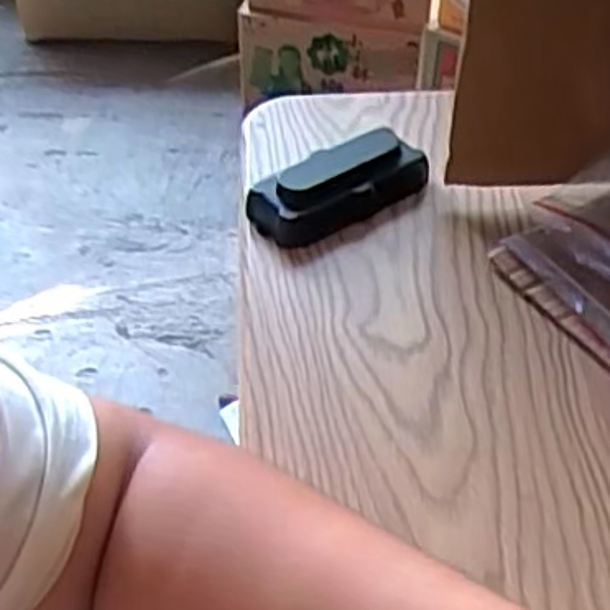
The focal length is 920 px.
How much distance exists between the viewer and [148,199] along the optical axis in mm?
1792

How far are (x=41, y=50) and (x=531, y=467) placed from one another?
6.796 feet

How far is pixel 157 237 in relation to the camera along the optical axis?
169.9cm

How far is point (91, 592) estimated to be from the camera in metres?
0.344

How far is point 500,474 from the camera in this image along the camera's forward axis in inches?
16.34

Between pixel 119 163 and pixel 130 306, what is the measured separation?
41.2 centimetres

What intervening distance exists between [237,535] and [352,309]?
0.203m

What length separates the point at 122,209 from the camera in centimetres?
176.6

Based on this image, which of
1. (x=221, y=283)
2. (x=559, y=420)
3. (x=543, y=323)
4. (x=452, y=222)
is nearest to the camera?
(x=559, y=420)

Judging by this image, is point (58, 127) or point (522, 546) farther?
point (58, 127)

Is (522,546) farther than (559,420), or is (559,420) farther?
(559,420)

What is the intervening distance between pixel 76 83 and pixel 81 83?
0.042ft

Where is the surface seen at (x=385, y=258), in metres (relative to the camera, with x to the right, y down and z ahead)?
(0.045, -0.026, 0.517)

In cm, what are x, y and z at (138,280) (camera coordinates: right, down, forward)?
(-29.3, -4.4, 161.3)

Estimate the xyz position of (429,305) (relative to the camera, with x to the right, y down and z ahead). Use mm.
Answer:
(66, 0, 494)

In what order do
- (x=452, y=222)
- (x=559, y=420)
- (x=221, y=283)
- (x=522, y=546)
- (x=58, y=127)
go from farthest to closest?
(x=58, y=127) > (x=221, y=283) > (x=452, y=222) > (x=559, y=420) > (x=522, y=546)

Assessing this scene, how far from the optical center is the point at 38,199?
1.806 m

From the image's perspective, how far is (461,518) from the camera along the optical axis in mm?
401

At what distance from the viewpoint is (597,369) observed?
464 millimetres

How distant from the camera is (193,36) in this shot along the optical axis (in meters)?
2.088

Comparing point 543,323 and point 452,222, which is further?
point 452,222

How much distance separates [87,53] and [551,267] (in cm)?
193.8

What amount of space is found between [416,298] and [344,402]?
0.081m
